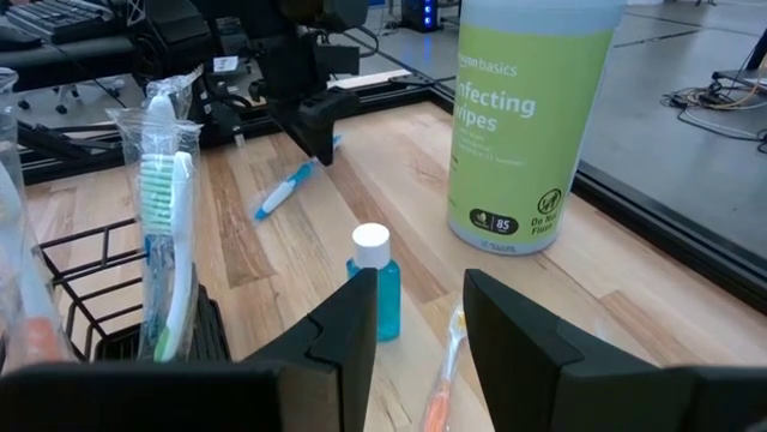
- left-right and up-down from the tool axis to the pale green wipes canister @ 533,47 (centimeters; positive means left and up): [-8.4, 7.0]
- the plastic-wrapped toothbrush @ 438,408 target offset from the fingertips (centimeters; use signs: + is left and up and forward): [-2.3, -13.7, 8.5]
- the blue-bristled toothbrush @ 283,191 left/right of gripper: left
- lateral correction for the small blue bottle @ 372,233: left
- measured depth of the blue-bristled toothbrush @ 283,191 (centimeters): 42.7
